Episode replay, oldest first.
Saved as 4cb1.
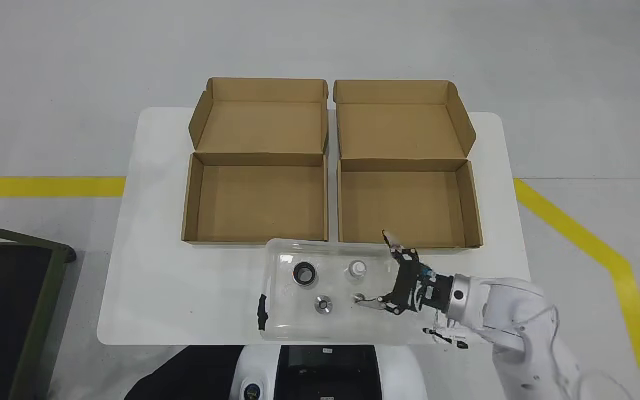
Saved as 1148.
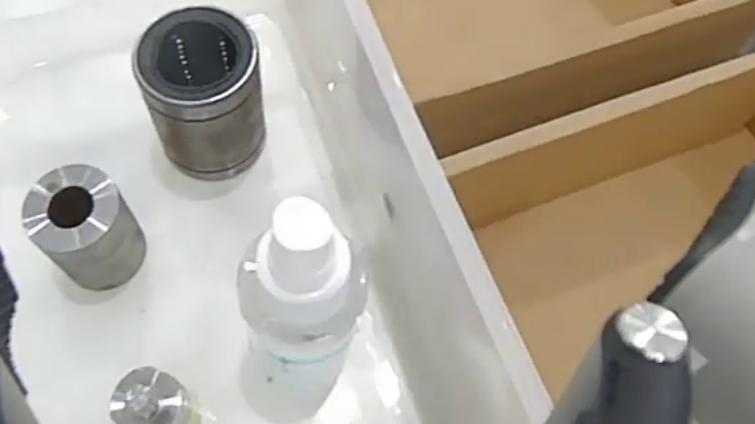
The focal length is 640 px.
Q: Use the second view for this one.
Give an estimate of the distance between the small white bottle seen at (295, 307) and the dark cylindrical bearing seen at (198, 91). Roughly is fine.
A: distance from the small white bottle seen at (295, 307) to the dark cylindrical bearing seen at (198, 91) is roughly 0.11 meters
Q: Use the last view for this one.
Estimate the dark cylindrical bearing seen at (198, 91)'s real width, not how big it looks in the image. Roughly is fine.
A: The real width of the dark cylindrical bearing seen at (198, 91) is roughly 0.05 meters.
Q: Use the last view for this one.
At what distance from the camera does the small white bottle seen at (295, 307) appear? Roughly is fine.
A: The photo places the small white bottle seen at (295, 307) at a depth of 0.17 meters.
